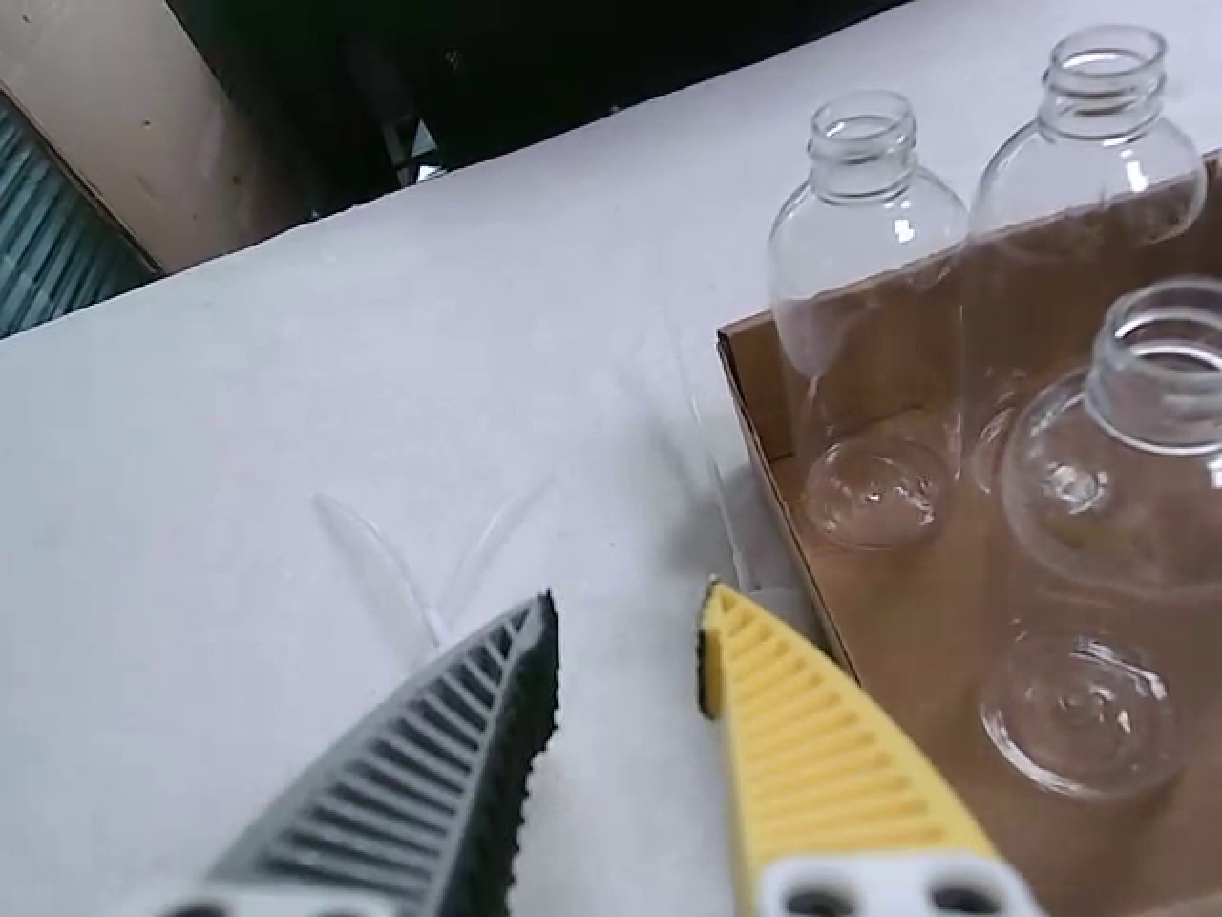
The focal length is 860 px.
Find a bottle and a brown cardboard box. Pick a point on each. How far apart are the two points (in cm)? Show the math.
Bottle: at (871, 348), depth ~ 18.9 cm
Brown cardboard box: at (905, 621), depth ~ 21.4 cm
Gap across the image ~ 6.6 cm
Depth gap = 21.4 - 18.9 = 2.5 cm
Total distance = sqrt(gap across the image**2 + depth gap**2) = sqrt(6.6**2 + 2.5**2) = 7.1 cm
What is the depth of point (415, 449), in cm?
30.6
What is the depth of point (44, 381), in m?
0.408
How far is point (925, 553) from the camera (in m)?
0.225
